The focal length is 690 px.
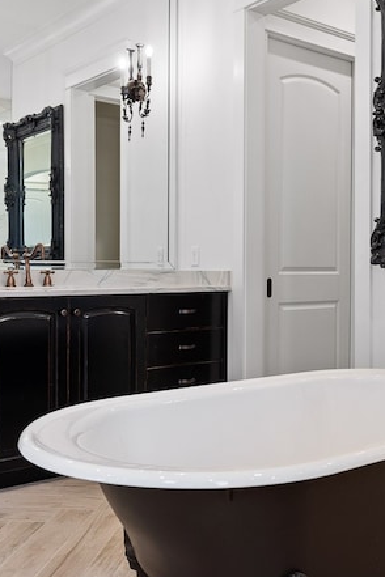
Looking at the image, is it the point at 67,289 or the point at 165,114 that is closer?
the point at 67,289

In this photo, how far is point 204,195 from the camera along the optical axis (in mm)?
3845

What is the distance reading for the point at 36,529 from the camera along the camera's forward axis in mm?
2631

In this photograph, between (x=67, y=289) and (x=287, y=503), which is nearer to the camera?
(x=287, y=503)

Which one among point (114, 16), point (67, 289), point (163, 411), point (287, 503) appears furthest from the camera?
point (114, 16)

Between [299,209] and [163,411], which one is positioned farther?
[299,209]

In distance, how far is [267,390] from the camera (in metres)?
2.34

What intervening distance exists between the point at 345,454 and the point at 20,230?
8.01 ft

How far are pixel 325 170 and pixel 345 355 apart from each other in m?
1.11

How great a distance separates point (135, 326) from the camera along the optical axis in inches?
134

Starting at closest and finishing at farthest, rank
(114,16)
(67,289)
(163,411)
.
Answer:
(163,411)
(67,289)
(114,16)

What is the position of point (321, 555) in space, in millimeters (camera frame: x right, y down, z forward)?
(291, 595, 1524)

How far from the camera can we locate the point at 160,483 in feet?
4.42

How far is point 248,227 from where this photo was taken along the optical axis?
358 centimetres

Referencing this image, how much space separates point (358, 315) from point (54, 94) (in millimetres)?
1942

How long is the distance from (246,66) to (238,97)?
0.54 feet

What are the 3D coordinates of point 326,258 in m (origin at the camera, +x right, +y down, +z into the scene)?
(0.79, -0.18, 3.95)

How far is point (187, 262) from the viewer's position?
397cm

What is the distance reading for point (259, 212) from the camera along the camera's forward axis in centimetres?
362

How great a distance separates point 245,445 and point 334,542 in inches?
30.0

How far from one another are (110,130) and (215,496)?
9.13 ft

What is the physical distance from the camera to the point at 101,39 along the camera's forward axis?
3.76 m

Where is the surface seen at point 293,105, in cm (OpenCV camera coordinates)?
(58, -103, 380)
